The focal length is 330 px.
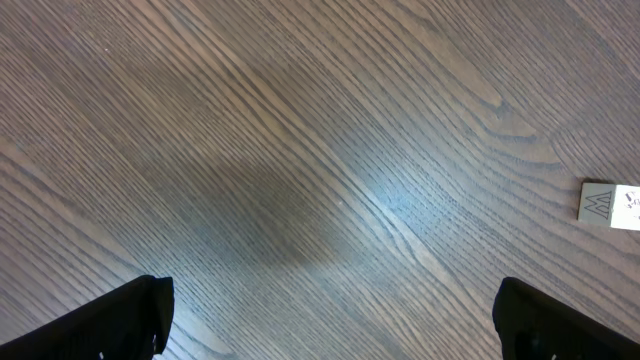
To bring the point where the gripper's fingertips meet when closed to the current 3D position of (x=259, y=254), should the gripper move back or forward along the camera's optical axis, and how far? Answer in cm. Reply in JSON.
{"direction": "forward", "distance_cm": 14.8}

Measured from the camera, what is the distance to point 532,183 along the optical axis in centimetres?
25.5

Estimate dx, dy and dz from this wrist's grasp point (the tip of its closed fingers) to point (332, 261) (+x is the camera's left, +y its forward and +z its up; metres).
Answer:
(-0.010, 0.151, -0.027)

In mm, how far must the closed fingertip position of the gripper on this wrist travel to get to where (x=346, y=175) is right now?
157

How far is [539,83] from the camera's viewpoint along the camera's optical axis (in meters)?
0.253

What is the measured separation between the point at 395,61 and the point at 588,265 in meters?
0.226

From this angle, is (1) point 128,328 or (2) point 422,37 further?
(2) point 422,37

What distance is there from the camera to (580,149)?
0.256m

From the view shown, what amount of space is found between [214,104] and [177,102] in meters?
0.027

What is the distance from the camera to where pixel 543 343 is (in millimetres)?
73

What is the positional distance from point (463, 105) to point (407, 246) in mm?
117

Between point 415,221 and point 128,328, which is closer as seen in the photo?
point 128,328

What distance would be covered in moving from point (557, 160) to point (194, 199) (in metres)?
0.283

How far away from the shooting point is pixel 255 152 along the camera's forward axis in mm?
242

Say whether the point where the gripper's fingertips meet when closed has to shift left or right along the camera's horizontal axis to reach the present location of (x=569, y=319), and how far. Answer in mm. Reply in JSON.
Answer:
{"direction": "right", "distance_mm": 54}

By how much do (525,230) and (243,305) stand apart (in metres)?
0.228

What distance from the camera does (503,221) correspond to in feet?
0.834

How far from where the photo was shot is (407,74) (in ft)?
0.811

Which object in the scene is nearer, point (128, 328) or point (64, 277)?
point (128, 328)

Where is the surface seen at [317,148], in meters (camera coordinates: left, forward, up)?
(0.003, 0.244, 0.024)

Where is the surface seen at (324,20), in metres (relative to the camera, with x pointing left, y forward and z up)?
(-0.003, 0.243, 0.120)

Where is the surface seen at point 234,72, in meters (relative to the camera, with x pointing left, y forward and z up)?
(0.064, 0.240, 0.080)

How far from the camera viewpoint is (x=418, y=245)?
9.86 inches

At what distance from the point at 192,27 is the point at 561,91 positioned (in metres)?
0.288

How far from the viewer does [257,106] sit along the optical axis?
0.241 m
